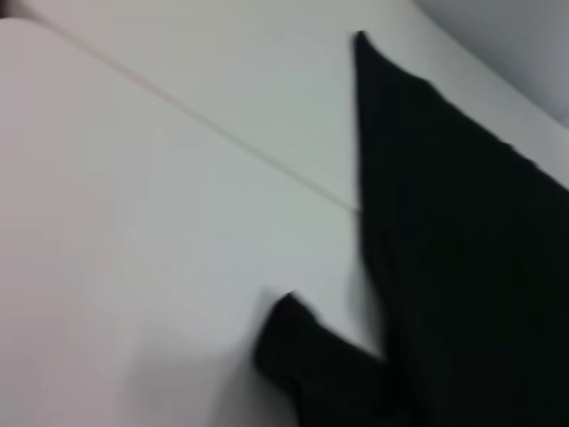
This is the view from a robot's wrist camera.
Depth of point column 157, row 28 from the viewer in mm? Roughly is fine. Approx. 374 mm.
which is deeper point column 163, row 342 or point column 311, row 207 Point column 311, row 207.
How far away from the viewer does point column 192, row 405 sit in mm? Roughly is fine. Approx. 219 mm.
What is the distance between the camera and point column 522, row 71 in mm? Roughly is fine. Approx. 898 mm.
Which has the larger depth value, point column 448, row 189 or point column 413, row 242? Point column 448, row 189.
